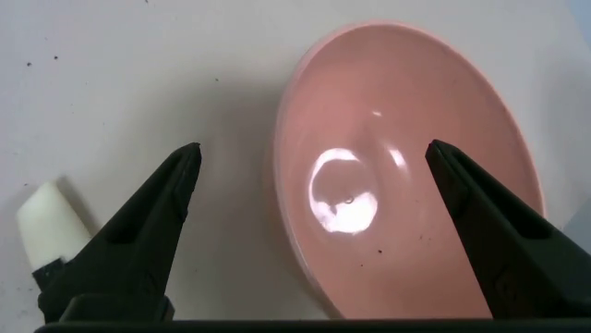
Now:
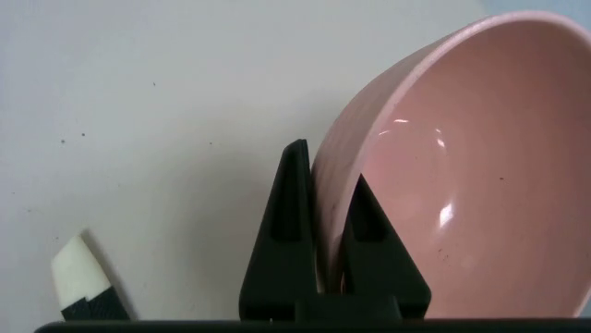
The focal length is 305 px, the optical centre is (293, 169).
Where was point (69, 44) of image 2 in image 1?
out of view
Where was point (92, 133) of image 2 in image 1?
[70, 57]
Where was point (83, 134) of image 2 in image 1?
[56, 57]
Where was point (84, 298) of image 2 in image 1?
[59, 259]
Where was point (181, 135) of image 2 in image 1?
[182, 68]
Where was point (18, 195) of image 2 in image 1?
out of view
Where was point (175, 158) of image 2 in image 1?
[175, 96]
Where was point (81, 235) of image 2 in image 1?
[57, 183]
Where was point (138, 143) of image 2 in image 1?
[129, 75]
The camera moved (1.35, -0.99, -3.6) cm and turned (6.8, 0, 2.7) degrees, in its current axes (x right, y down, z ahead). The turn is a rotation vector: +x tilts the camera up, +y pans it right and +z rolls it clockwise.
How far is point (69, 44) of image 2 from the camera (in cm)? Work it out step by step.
In image 1: out of view, so can't triangulate
Depth ≈ 22.0 cm
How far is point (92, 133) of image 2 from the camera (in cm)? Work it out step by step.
In image 1: (70, 57)
Lens distortion: small
Corrected for the turn = (70, 57) rotated by (-6.8, 0, -2.7) degrees = (73, 107)
Parallax in y = 107 − 133 = -26 px
Pixels from centre = 107 − 169 = -62 px
Depth = (focal length × move down − pixels from centre × move ahead) ÷ parallax = (305 × (-0.99) − (-62) × (-3.6)) ÷ (-26) = (-301.95 − 223.2) ÷ (-26) = -525.15 ÷ (-26) = 20.2 cm
